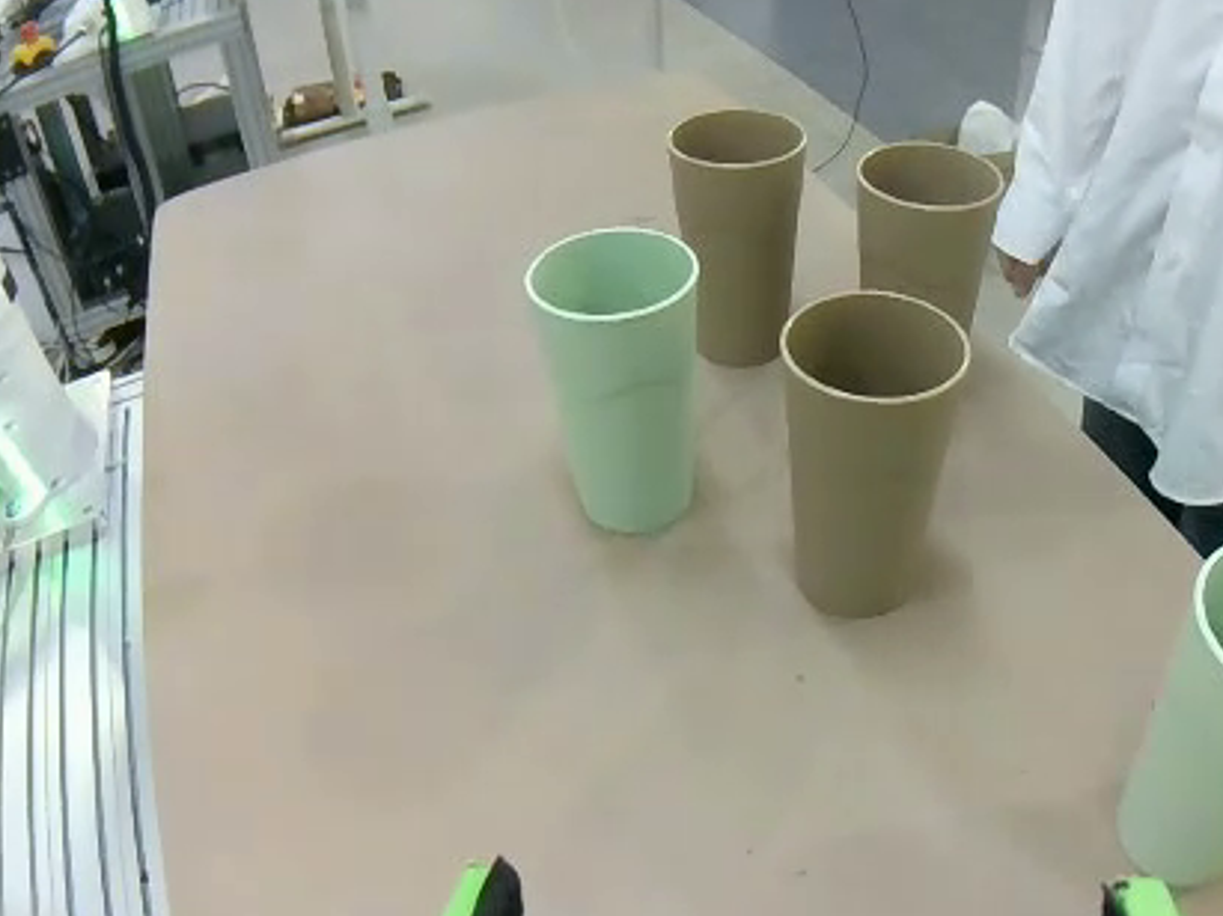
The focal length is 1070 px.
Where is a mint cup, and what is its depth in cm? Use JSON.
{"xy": [605, 394], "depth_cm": 53.4}
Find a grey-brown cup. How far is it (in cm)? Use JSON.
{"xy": [876, 358], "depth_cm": 52.9}
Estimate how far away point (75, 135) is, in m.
2.116
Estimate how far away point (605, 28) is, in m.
3.763
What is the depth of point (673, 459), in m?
0.590
